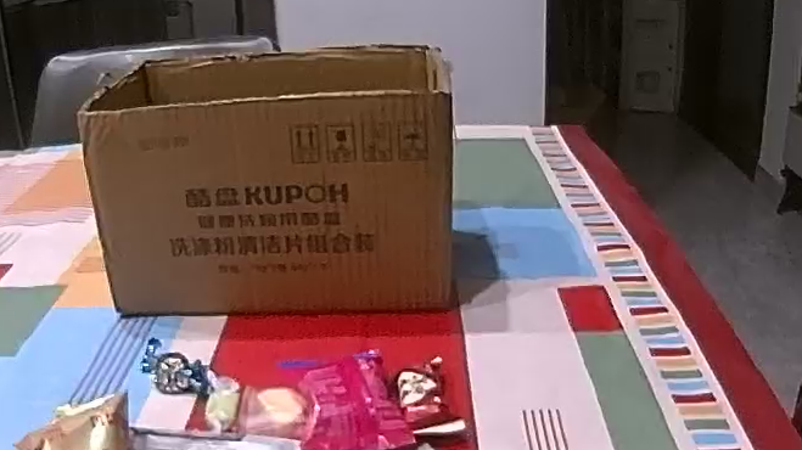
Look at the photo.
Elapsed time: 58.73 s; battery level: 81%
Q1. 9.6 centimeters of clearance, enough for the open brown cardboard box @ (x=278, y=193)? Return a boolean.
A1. False

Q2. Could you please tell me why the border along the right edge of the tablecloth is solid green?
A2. The outer border along the right edge is actually red, not green.

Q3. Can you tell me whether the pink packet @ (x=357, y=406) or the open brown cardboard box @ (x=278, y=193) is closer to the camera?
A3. pink packet

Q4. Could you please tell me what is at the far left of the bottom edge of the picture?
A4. It is a shiny gold-coloured wrapper or packet.

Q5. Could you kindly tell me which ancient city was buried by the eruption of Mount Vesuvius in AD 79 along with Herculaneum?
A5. The city was Pompeii.

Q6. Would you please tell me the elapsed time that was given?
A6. The elapsed time given was 58.73 s.

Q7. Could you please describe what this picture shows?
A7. The picture shows a cardboard container on a table with a colourful patterned cloth, with several small wrapped items in front of it and a chair and a grey floor in the background.

